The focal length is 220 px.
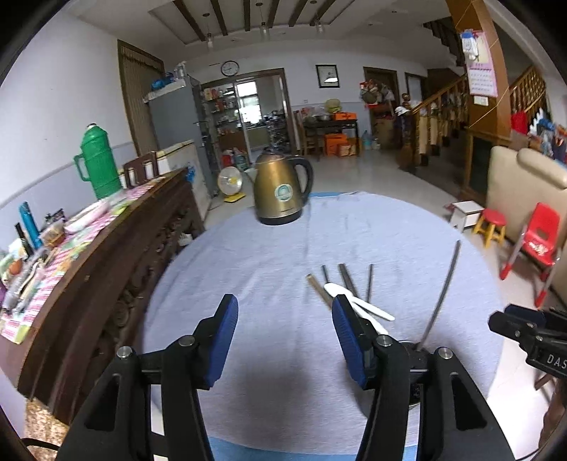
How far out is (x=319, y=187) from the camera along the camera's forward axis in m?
2.594

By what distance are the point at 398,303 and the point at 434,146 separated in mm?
3310

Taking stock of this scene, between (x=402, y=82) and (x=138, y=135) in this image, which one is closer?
(x=138, y=135)

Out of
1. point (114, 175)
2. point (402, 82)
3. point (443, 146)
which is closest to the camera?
point (114, 175)

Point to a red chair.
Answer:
(538, 237)

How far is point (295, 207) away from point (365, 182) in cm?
223.5

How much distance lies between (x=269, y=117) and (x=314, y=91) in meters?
1.111

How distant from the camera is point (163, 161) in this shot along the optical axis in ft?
4.647

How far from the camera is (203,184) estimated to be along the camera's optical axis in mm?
2472

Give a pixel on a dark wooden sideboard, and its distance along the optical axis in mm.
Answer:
(117, 248), 370 mm

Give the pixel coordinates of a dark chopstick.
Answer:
[443,291]

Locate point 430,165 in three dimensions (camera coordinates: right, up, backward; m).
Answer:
(2.074, 1.100, -2.406)

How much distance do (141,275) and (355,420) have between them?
0.537 metres

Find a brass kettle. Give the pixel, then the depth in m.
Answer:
[281, 192], 0.639 m

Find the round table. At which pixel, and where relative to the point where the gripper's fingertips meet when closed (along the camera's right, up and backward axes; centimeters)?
[247,269], offset (-8.5, -2.8, -39.3)

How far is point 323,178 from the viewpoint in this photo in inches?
113.13

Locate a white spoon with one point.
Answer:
(357, 301)

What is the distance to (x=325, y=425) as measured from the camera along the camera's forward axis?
21.1cm

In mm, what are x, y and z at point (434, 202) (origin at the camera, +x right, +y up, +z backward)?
(1605, 435, -1876)

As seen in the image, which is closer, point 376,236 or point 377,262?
point 377,262

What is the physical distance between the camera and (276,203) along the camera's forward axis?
0.654 m

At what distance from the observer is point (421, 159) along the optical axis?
2.540 meters

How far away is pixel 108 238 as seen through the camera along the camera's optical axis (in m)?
0.342
